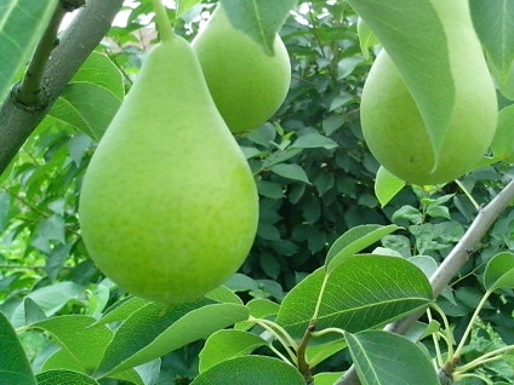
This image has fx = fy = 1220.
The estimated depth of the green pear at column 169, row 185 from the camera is 43.3cm.
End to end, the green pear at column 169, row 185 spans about 9.5cm.
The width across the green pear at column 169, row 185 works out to 6.3cm.
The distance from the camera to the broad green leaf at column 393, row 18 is 45.8cm.
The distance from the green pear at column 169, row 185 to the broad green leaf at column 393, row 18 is 10.5cm.
